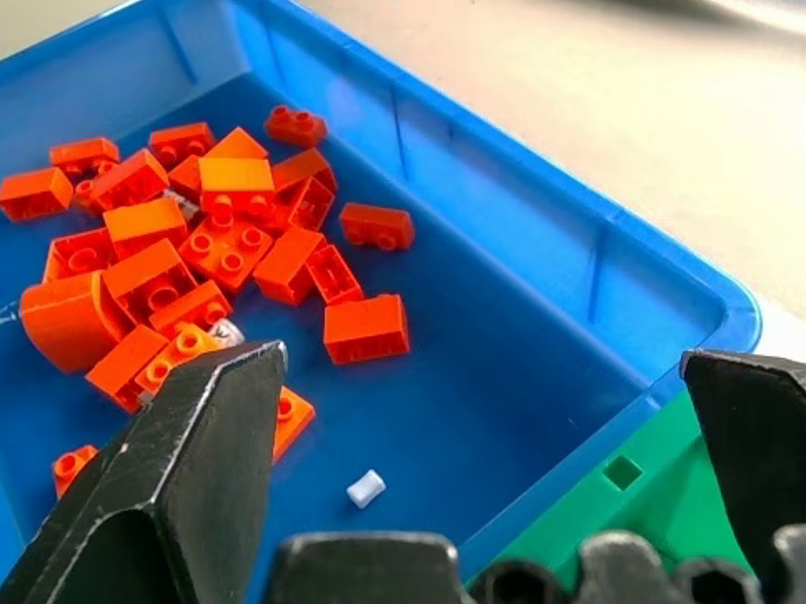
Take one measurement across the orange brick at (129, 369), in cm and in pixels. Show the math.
Physical size ≈ 3.0 cm
Opposite edges: (109, 395), (157, 334)
Apparent size = √((157 - 109)² + (395 - 334)²) = 78 px
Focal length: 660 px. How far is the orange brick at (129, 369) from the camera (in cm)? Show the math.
Depth = focal length · physical size / apparent size = 660 · 3.0 / 78 = 25.4 cm
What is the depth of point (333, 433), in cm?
22.8
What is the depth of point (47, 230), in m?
0.325
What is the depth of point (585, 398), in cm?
22.1
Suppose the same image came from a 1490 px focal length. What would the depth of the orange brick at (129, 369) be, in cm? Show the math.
Depth = focal length · physical size / apparent size = 1490 · 3.0 / 78 = 57.3 cm
